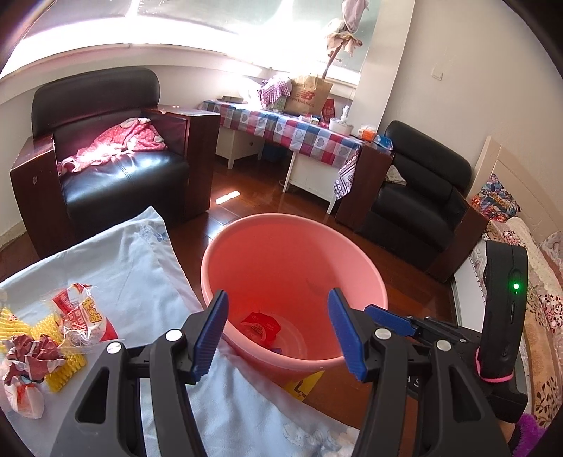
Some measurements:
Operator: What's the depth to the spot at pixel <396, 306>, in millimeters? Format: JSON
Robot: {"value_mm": 935}
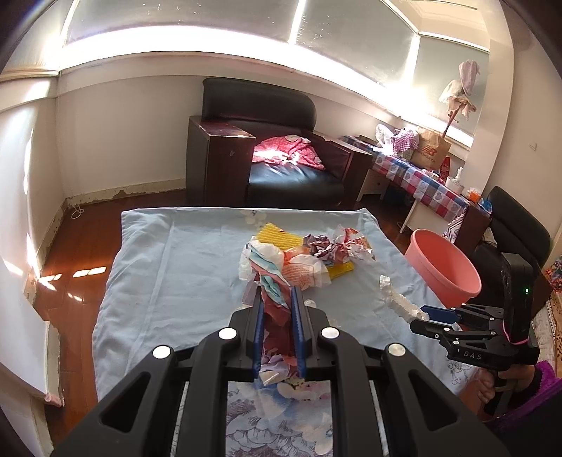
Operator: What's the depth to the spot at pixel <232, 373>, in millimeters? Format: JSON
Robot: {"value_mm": 62}
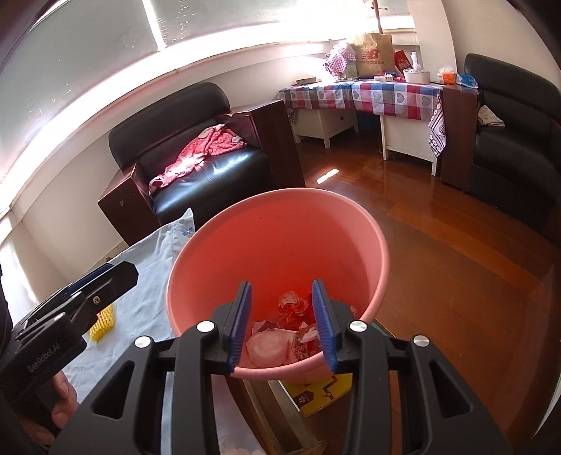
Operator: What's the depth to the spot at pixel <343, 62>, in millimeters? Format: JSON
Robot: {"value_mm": 1160}
